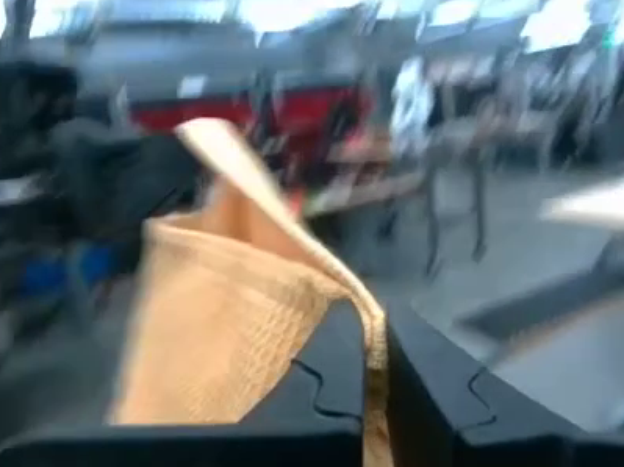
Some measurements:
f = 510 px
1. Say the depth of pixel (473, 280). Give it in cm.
The camera is separated from pixel (473, 280) by 346.1 centimetres.
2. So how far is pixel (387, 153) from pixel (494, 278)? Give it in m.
The estimated distance from pixel (494, 278) to pixel (387, 153) is 1.172 metres.
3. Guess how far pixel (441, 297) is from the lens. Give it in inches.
Pixel (441, 297) has a depth from the camera of 129.9 inches.
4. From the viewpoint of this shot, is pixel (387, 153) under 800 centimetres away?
yes
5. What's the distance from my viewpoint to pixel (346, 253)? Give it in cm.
Along the camera's viewing axis, pixel (346, 253) is 429.8 centimetres out.
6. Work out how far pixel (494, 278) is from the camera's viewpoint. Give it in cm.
Measured from the camera, pixel (494, 278) is 342.0 centimetres away.
